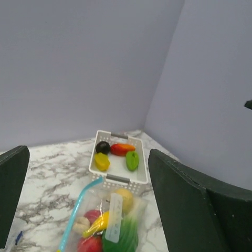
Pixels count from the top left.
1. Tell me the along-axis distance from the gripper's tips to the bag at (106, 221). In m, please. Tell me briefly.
The gripper's remaining advance to be level with the bag at (106, 221) is 0.069 m.
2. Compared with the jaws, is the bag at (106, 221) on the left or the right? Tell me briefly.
Horizontally, the bag at (106, 221) is offset from the gripper to the right.
